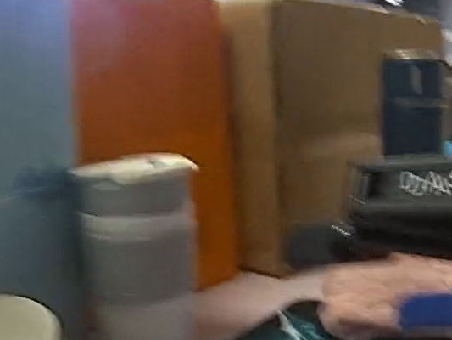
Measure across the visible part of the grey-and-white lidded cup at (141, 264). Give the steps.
Real span ≈ 7.9 cm
Opposite edges: (84, 270), (196, 260)
Span in pixels = √((196 − 84)² + (270 − 260)²) = 112 px
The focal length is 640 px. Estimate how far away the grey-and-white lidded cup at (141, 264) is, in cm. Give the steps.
Depth = focal length × real span ÷ span in pixels = 640 × 7.9 ÷ 112 = 45.1 cm
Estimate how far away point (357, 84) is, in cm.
67.6
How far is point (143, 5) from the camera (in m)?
0.53
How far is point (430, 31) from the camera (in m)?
0.80
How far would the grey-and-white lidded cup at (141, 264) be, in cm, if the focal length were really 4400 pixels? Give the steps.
Depth = focal length × real span ÷ span in pixels = 4400 × 7.9 ÷ 112 = 310.4 cm
